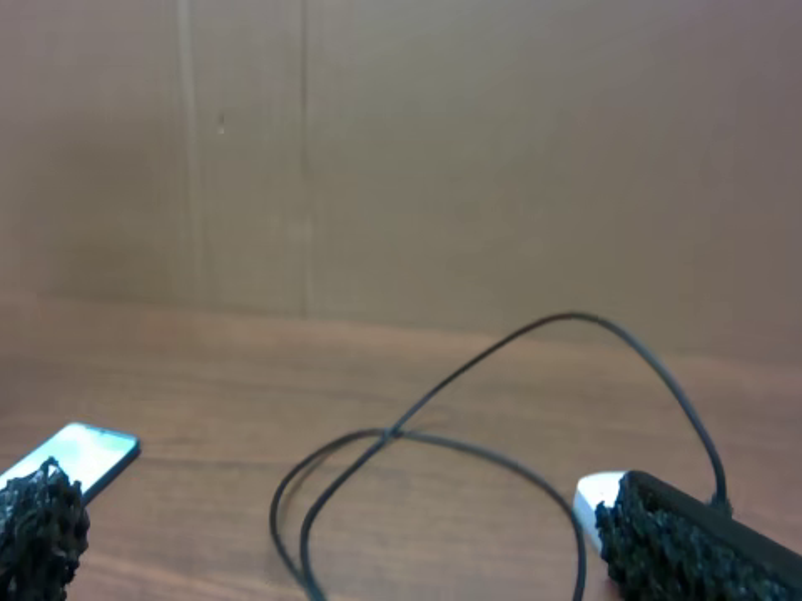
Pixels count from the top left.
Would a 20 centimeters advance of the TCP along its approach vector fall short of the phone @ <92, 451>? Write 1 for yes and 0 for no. 1
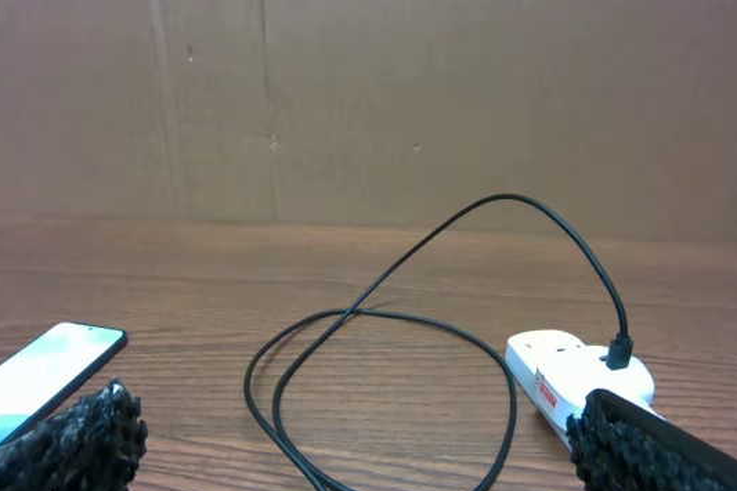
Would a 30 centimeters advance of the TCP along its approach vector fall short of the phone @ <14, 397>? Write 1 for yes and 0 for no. 0
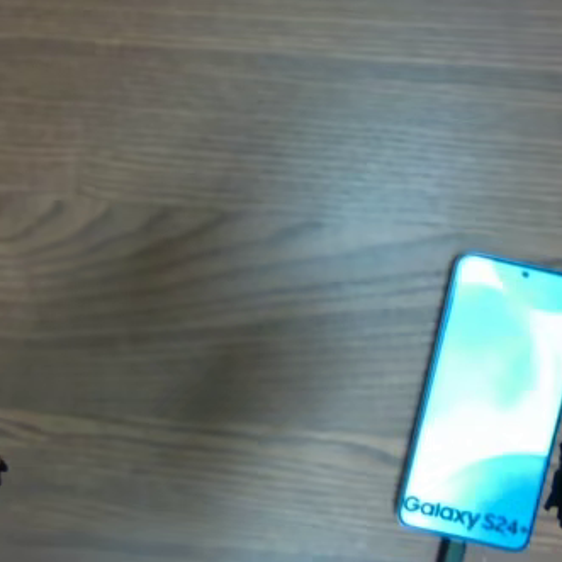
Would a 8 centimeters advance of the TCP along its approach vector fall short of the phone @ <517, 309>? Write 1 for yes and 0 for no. 1
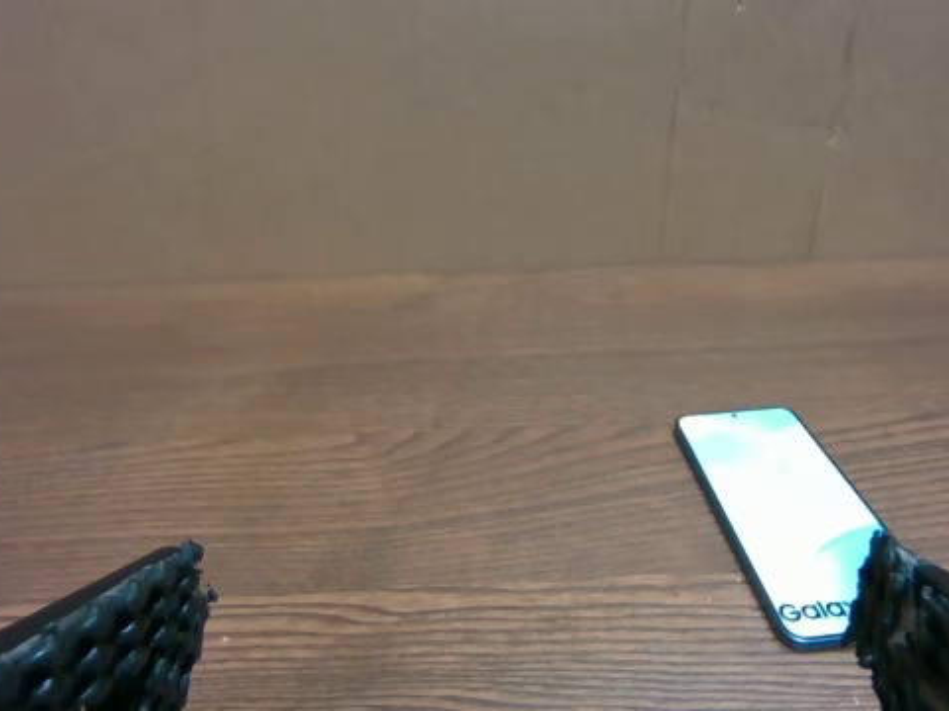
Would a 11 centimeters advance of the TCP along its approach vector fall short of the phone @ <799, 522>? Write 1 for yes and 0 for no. 1
